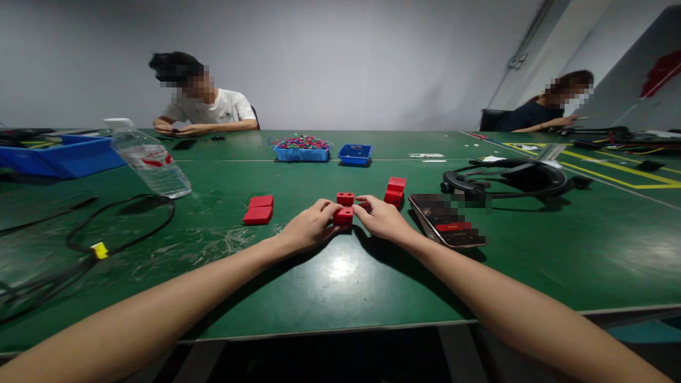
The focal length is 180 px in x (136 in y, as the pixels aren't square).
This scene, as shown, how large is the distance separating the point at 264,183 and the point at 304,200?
16.2 cm

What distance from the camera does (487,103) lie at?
2762 mm

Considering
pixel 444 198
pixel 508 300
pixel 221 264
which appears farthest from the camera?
pixel 444 198

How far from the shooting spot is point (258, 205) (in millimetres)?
409

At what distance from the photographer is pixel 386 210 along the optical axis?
30.7cm

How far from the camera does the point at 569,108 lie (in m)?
2.190

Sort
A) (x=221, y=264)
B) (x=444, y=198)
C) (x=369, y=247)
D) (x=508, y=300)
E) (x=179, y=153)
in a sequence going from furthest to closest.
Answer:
(x=179, y=153) > (x=444, y=198) > (x=369, y=247) > (x=221, y=264) > (x=508, y=300)

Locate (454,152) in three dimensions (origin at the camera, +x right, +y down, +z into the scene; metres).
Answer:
(0.521, -0.236, 0.794)

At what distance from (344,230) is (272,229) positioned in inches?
5.52

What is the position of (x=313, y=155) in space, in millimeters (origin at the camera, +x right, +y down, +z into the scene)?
(-100, -178, 673)

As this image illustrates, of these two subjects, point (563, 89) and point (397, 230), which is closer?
point (397, 230)

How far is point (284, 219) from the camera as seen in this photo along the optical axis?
0.396 m

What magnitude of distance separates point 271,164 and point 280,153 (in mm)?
64

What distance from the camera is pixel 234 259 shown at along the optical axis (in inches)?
9.93

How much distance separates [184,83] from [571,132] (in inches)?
107.15

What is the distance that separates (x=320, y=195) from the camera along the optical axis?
47.9 centimetres

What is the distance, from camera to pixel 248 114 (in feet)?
4.008

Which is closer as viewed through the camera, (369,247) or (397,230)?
(397,230)

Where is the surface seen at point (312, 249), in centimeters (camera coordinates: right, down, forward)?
(-4.4, 12.4, 30.0)

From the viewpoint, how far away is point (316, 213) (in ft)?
1.040

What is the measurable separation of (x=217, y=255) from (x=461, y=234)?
40.7 cm

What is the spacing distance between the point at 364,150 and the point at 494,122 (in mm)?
1807
